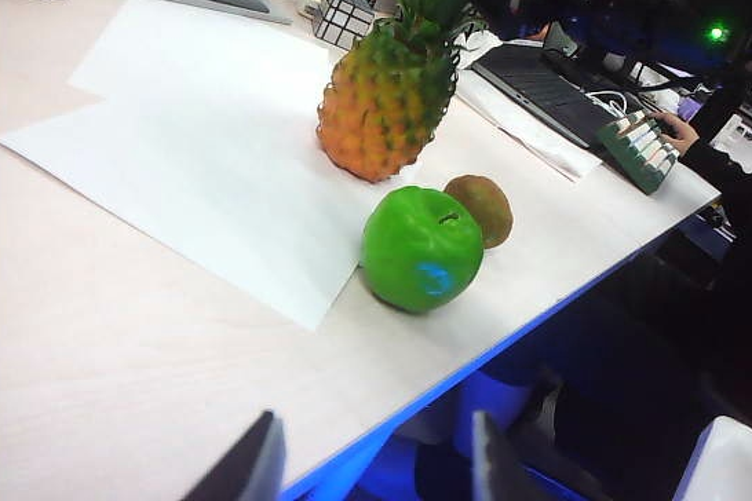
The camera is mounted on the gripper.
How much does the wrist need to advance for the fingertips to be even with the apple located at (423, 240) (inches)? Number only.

9.8

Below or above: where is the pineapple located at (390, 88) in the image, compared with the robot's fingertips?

Above

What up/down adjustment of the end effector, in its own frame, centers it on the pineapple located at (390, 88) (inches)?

down: 4.1

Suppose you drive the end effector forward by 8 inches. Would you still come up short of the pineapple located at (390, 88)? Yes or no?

Yes

